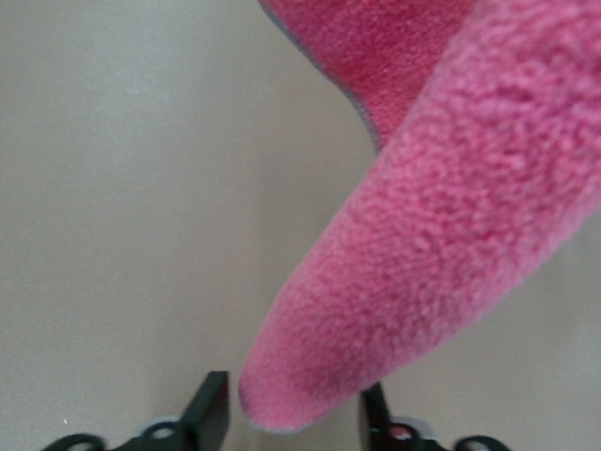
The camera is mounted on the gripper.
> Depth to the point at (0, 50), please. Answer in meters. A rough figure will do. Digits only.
0.38
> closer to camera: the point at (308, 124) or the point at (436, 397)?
point at (436, 397)
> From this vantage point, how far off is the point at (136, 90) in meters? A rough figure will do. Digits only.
0.40
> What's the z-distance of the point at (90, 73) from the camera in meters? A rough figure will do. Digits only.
0.39
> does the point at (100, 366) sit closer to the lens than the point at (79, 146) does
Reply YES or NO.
YES
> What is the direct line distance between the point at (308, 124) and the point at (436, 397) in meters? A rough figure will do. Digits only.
0.29
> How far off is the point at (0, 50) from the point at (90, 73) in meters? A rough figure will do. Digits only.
0.07
